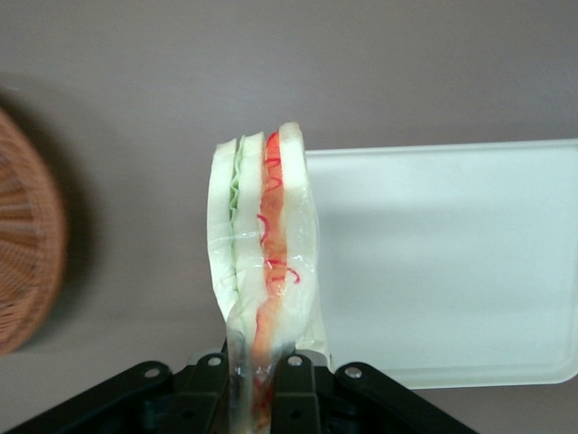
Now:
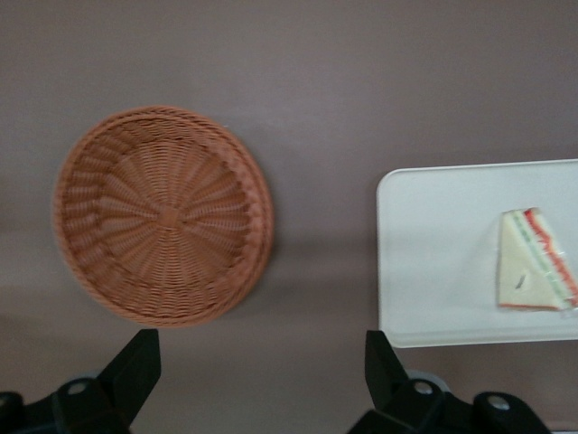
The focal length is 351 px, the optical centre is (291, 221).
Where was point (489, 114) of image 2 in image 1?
[389, 79]
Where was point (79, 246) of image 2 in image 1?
out of view
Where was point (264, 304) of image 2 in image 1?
[91, 336]
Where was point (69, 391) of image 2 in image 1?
on the gripper
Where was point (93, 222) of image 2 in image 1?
out of view
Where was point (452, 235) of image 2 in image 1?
[339, 249]
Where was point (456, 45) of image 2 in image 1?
out of view
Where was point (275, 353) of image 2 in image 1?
hidden
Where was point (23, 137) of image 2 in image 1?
out of view
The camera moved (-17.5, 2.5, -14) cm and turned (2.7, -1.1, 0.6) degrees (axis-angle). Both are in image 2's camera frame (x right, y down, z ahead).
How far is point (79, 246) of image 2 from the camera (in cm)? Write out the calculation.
Match in image 1: out of view, so can't triangulate
Depth ≈ 48.1 cm
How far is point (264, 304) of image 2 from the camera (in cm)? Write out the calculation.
Match in image 1: (91, 336)
Lens distortion: small
Corrected for the turn = (91, 336) rotated by (-2.7, 1.1, -0.6) degrees = (98, 355)
Shift in x = 98 - 264 = -166 px
Pixels from centre = 98 - 291 = -193 px
Depth = (focal length × move right - pixels from centre × move ahead) / shift = (351 × (-17.5) - (-193) × (-14)) / (-166) = (-6142.5 - 2702) / (-166) = -8844.5 / (-166) = 53.3 cm
